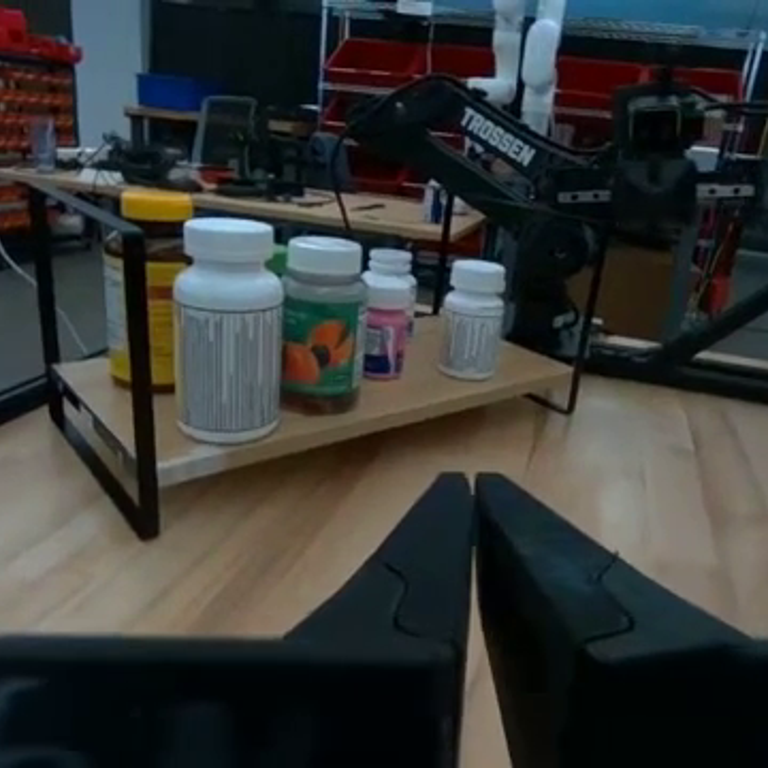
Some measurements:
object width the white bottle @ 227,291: 6.1 cm
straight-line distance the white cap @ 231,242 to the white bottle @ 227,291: 2.7 cm
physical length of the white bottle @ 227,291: 13.2 cm
